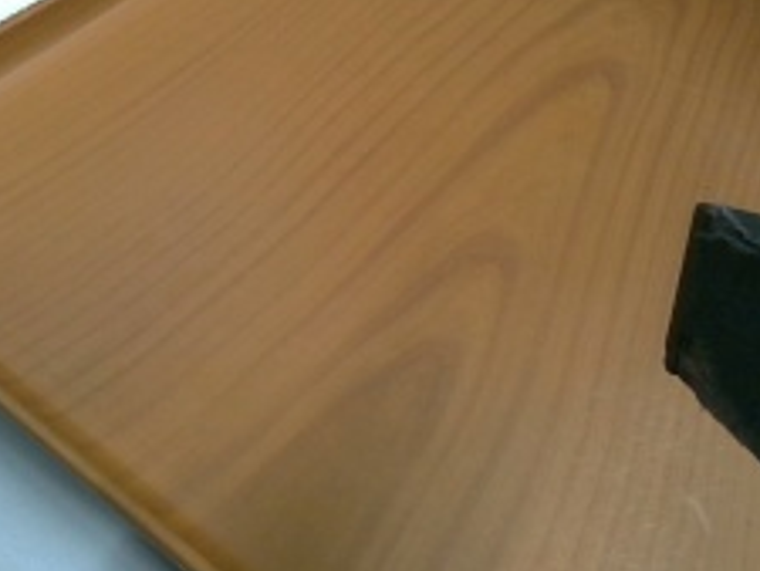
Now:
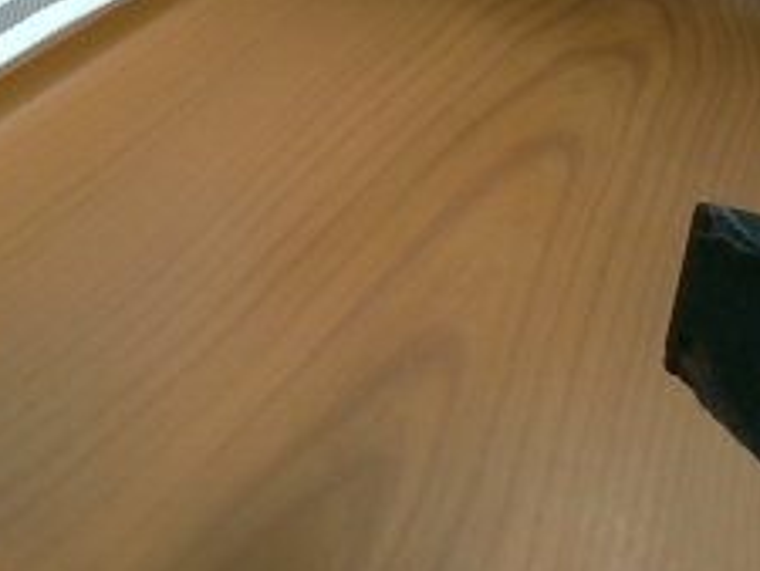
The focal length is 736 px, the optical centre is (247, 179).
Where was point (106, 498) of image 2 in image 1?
[187, 373]
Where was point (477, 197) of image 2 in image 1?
[525, 117]
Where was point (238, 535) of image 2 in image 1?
[311, 408]
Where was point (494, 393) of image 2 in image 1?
[547, 291]
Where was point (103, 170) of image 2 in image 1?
[164, 85]
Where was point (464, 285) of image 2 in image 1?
[515, 195]
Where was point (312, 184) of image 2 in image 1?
[365, 101]
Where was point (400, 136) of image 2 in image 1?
[448, 60]
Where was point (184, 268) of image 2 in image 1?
[247, 174]
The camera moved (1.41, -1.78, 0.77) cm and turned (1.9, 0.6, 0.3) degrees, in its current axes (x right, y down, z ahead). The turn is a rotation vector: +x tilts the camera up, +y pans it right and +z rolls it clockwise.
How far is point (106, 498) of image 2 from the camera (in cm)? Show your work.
Match in image 1: (187, 373)
Lens distortion: small
With the camera's turn undone = (187, 373) rotated by (-1.9, -0.6, -0.3) degrees = (180, 400)
Parallax in y = 400 - 498 = -98 px
Pixels from centre = 400 - 179 = 221 px
Depth = (focal length * move down - pixels from centre * move ahead) / parallax = (736 * (-1.78) - 221 * 0.77) / (-98) = (-1310.08 - 170.17) / (-98) = -1480.25 / (-98) = 15.1 cm
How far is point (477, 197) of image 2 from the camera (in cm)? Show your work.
Match in image 1: (525, 117)
Lens distortion: small
With the camera's turn undone = (525, 117) rotated by (-1.9, -0.6, -0.3) degrees = (515, 140)
Parallax in y = 140 - 197 = -57 px
Pixels from centre = 140 - 179 = -39 px
Depth = (focal length * move down - pixels from centre * move ahead) / parallax = (736 * (-1.78) - (-39) * 0.77) / (-57) = (-1310.08 - (-30.03)) / (-57) = -1280.05 / (-57) = 22.5 cm
